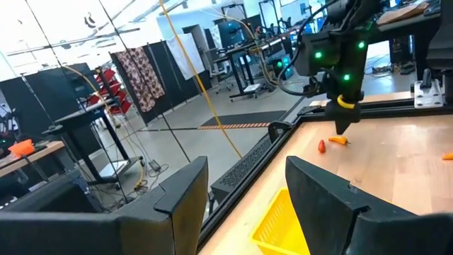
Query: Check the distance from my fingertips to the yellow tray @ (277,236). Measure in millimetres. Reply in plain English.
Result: Measured from the fingertips, the yellow tray @ (277,236) is 274 millimeters away.
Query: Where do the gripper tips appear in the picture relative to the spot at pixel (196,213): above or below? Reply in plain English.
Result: In the picture, the gripper tips are above the spot at pixel (196,213).
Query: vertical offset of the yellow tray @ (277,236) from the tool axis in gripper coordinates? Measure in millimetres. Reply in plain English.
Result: The up/down offset of the yellow tray @ (277,236) from the tool axis, in the gripper's frame, is 207 millimeters down.
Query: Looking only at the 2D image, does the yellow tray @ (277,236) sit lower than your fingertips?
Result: Yes.
